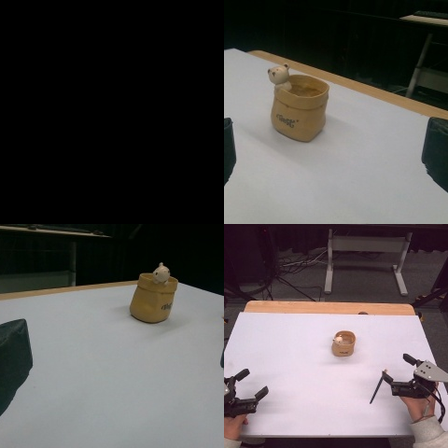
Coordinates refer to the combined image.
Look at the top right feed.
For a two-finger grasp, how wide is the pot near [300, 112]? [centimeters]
7.5
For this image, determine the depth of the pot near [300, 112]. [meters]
0.272
